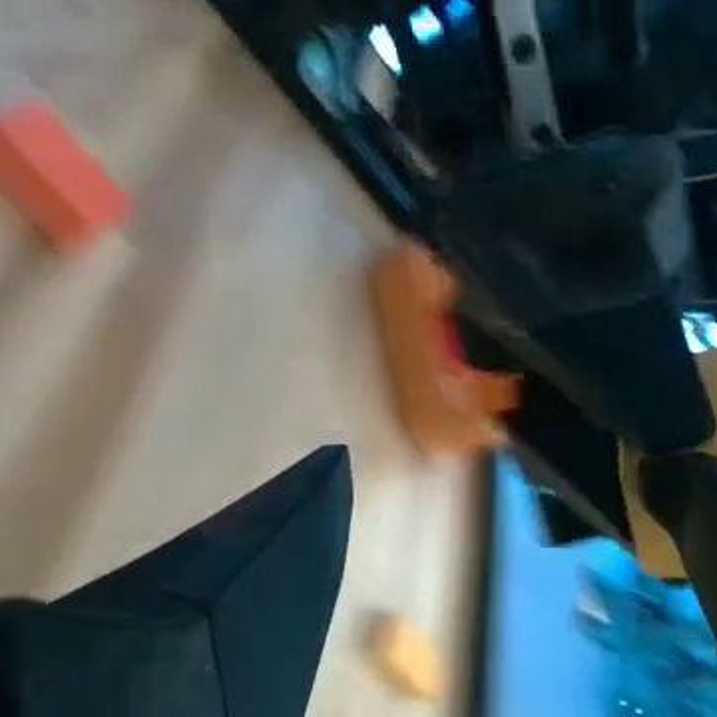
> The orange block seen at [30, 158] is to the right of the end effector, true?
nope
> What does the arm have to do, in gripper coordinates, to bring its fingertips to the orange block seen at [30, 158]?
0.195 meters left / 0.040 meters up / 0.194 meters forward
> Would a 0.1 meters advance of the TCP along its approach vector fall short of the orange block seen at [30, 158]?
yep
